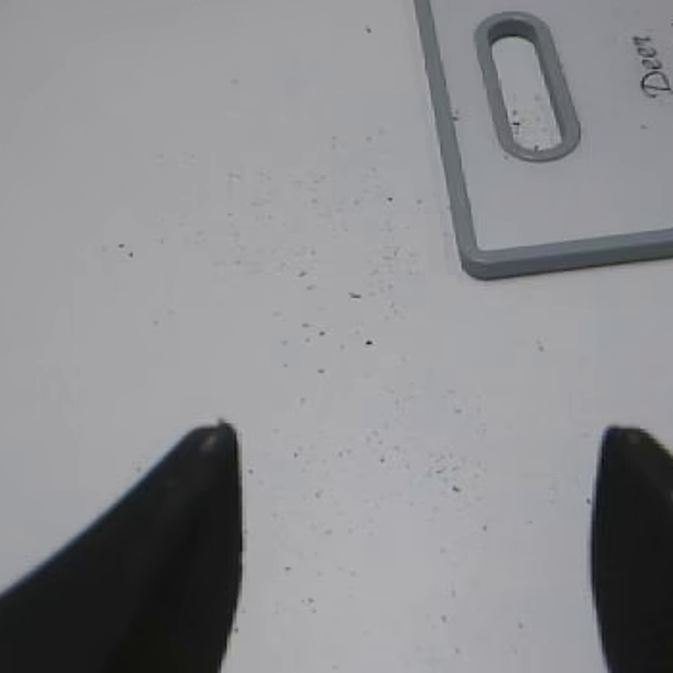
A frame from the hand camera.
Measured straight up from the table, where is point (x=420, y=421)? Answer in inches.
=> 0.0 inches.
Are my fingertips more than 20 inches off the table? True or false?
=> False.
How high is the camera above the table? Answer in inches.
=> 13.3 inches.
